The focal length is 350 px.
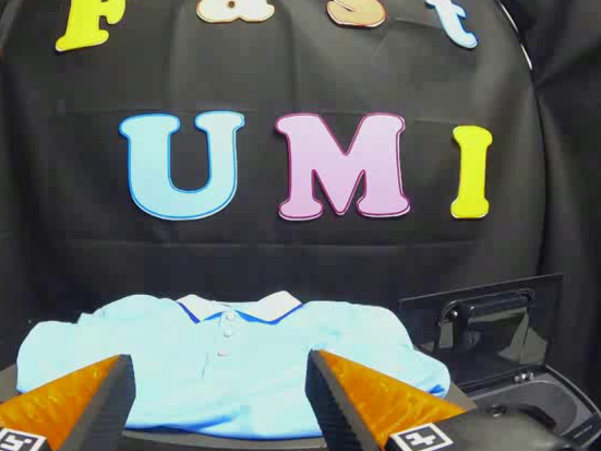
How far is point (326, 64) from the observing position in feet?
2.842

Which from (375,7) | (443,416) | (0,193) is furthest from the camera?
(375,7)

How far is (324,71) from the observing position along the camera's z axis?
86.7cm

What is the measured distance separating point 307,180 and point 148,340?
67.0 centimetres

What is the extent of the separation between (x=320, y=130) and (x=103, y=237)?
0.645 meters

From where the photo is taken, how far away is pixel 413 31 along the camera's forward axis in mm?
904

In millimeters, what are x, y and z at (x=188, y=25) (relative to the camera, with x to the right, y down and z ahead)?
(-280, -630, 779)

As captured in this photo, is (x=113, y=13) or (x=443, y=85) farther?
(x=443, y=85)

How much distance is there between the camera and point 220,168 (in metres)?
0.835

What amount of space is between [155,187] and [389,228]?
2.045 ft

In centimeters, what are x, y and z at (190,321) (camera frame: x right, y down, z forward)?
(-11.2, 11.9, 34.7)

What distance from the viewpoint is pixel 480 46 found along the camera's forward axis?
37.32 inches

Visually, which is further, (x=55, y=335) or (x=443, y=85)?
(x=443, y=85)

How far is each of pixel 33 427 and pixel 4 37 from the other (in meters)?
1.239

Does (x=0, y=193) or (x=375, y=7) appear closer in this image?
(x=0, y=193)

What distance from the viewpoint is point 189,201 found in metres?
0.826

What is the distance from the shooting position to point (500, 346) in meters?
0.503

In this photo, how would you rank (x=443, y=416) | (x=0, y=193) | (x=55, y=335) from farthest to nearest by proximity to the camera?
(x=0, y=193)
(x=55, y=335)
(x=443, y=416)

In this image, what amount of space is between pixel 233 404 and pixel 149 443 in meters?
0.074

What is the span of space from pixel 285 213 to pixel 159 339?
2.031 ft

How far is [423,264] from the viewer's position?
37.91 inches

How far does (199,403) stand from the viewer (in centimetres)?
22.0

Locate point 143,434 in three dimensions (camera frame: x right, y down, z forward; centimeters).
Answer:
(-10.3, 18.3, 19.6)
